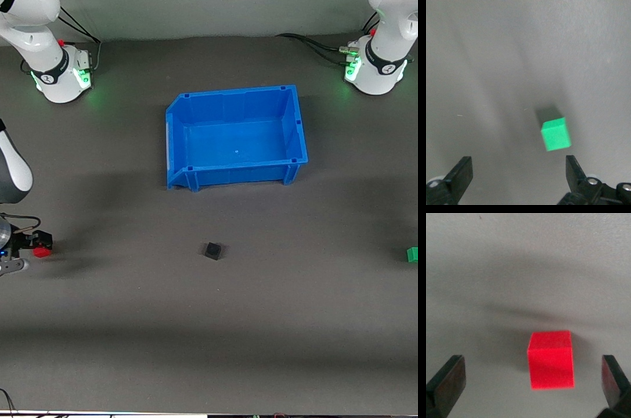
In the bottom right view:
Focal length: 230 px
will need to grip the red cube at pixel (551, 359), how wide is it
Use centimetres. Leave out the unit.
3.5
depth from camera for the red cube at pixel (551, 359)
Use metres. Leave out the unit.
0.181
